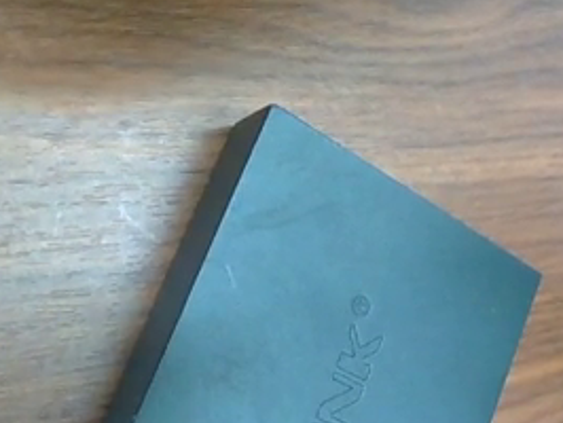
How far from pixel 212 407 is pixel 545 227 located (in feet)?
0.470

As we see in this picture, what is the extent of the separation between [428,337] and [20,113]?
0.398ft

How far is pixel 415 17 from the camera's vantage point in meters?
0.267

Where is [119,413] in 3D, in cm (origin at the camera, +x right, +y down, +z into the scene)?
(-4.0, 5.0, 20.0)

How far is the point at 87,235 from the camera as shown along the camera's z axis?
0.701 ft

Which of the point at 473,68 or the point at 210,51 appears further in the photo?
the point at 473,68

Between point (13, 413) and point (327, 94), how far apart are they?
0.126m

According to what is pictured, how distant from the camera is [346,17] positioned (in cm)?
25.6

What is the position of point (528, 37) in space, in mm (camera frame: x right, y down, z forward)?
(84, -58, 287)

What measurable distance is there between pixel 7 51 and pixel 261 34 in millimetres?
70

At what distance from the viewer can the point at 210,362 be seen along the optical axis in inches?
7.78

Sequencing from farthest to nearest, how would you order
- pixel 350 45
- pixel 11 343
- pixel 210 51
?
pixel 350 45
pixel 210 51
pixel 11 343

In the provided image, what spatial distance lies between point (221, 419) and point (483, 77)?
0.485 feet

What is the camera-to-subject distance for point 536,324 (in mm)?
275

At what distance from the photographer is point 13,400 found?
0.200m

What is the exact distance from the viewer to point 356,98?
254 mm

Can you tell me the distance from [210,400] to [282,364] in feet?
0.068

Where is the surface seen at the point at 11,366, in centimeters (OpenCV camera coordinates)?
(-6.6, 3.8, 20.1)

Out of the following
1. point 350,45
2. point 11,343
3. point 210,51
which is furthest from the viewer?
point 350,45

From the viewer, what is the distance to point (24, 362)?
20.3cm

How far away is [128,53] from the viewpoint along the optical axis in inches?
8.85

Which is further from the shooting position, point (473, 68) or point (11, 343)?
point (473, 68)
